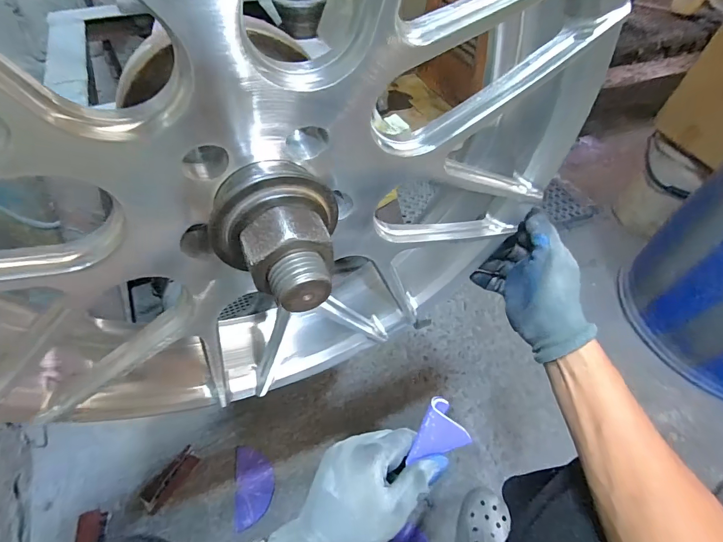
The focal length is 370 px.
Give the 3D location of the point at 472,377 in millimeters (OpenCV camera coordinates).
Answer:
(273, 263, 922)

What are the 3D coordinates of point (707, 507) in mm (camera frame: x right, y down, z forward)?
(274, 188, 297)

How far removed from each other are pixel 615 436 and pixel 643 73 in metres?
1.931

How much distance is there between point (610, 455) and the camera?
12.78 inches

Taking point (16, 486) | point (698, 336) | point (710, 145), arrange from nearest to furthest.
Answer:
point (16, 486) → point (698, 336) → point (710, 145)

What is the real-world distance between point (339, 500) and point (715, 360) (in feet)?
3.288

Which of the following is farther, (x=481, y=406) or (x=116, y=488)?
(x=481, y=406)

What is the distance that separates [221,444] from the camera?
787mm

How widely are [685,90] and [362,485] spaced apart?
1.315 metres

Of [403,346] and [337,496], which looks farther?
[403,346]

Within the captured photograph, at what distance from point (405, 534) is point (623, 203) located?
122.2cm

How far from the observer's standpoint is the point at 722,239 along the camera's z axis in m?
0.782

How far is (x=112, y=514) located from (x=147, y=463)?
0.303 ft

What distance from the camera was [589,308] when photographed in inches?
45.93

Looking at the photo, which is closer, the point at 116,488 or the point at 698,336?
the point at 116,488

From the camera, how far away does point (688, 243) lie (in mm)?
861

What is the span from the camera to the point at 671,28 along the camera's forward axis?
1.845 metres

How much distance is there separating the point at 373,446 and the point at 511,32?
14.89 inches

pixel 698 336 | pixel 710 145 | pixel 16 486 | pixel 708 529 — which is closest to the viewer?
pixel 708 529

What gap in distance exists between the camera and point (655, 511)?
29.8 centimetres

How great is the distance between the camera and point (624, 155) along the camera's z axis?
1529 millimetres

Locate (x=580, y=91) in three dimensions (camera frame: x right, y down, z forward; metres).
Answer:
(0.177, -0.145, 0.302)

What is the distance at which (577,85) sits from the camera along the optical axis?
0.978 ft
